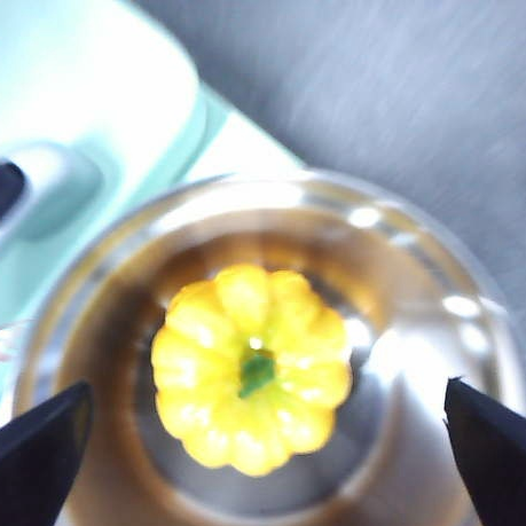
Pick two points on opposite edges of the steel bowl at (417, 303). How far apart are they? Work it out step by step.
Actual size ≈ 14.2 cm
Edges: (24, 360), (518, 360)
Size in the image = 518 − 24 = 494 px
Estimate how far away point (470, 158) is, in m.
0.303
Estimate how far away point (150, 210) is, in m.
0.150
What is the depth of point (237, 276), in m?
0.189
